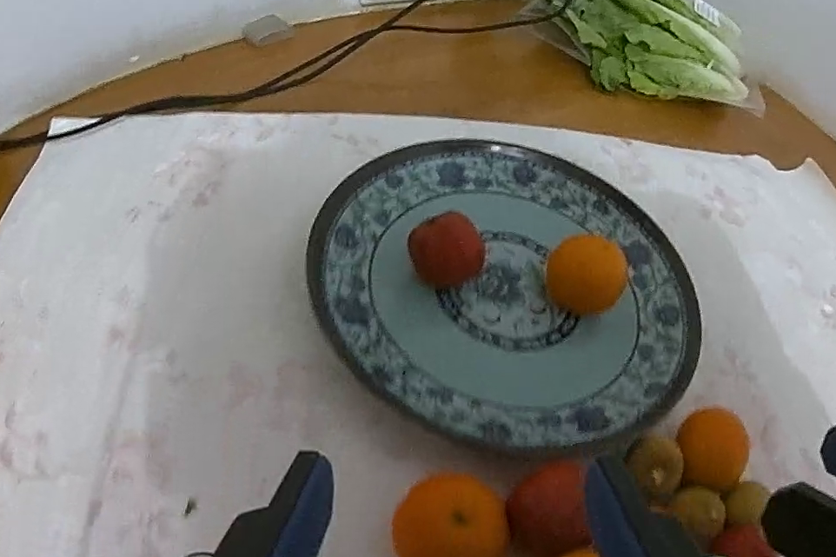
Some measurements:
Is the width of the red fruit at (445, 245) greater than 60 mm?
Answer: no
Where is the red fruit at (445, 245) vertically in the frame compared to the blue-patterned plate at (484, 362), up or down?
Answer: up
